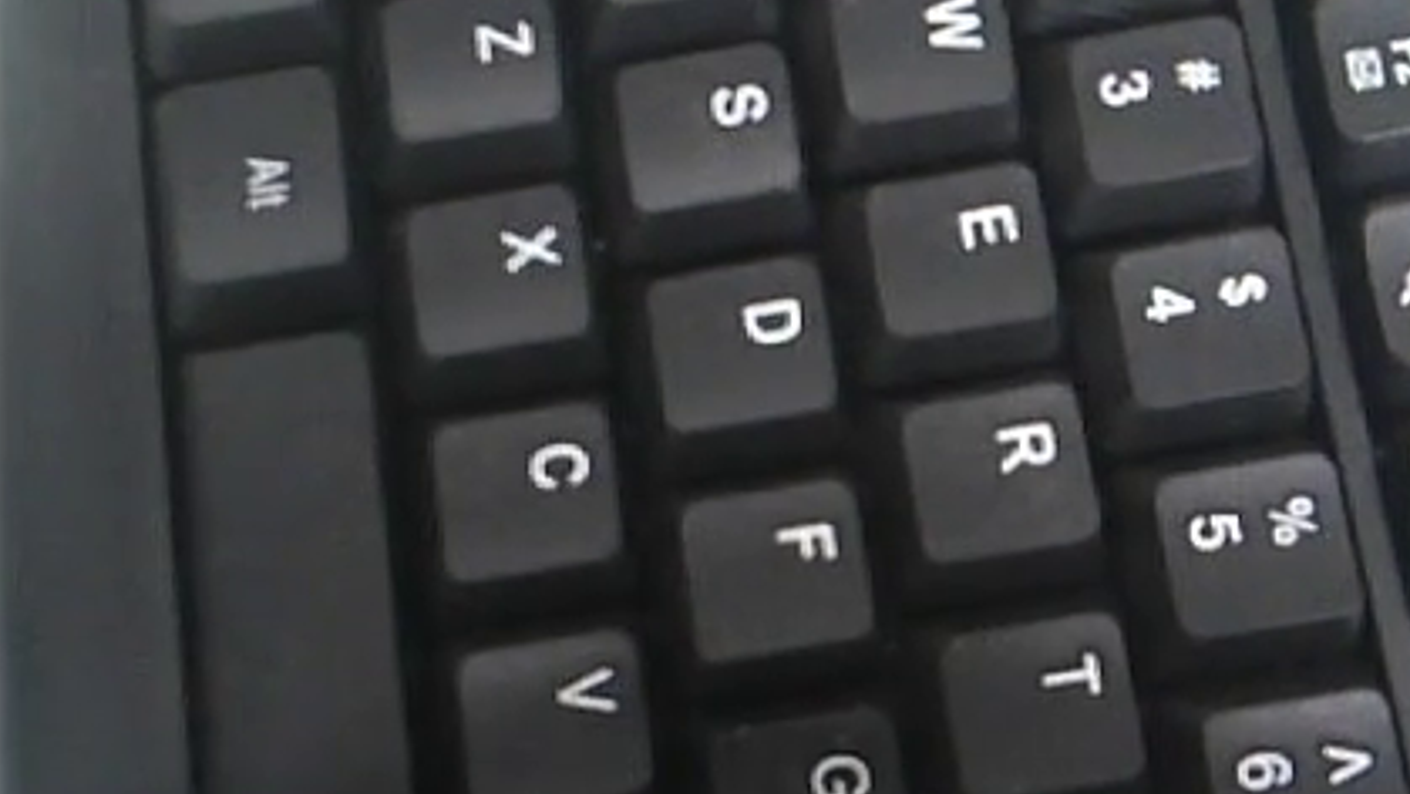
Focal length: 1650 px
<question>How wide is the key at <250, 149> where the fingers would close on it?</question>
<answer>0.6 in</answer>
